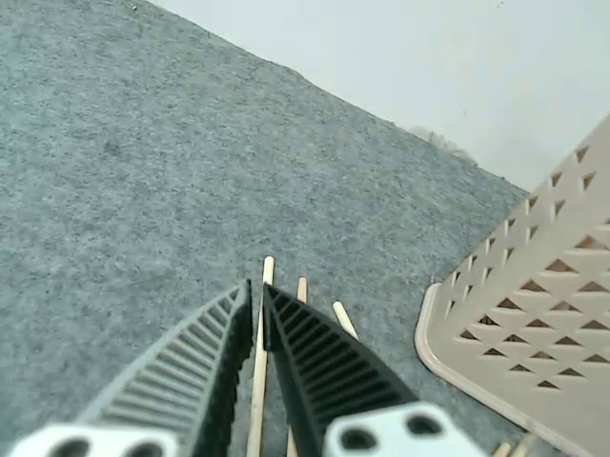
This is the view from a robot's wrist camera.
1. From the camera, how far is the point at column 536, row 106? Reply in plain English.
Maybe 370 mm.
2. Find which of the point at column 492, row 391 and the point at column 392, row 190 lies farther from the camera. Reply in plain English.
It's the point at column 392, row 190.
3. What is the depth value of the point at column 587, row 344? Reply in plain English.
Depth: 194 mm.
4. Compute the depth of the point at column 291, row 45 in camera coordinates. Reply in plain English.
387 mm, roughly.
